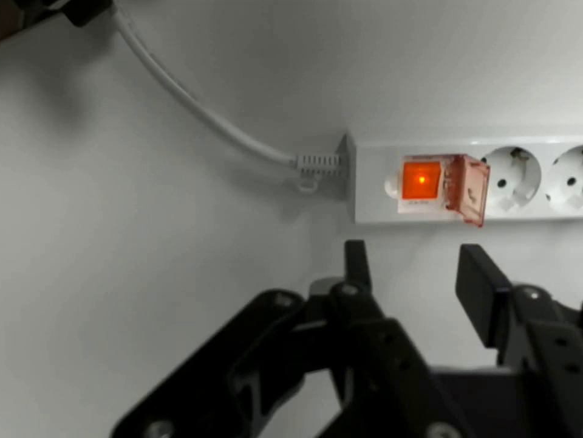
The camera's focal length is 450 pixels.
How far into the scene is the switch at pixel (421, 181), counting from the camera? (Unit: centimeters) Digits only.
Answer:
26
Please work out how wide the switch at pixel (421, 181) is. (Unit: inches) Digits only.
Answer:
1
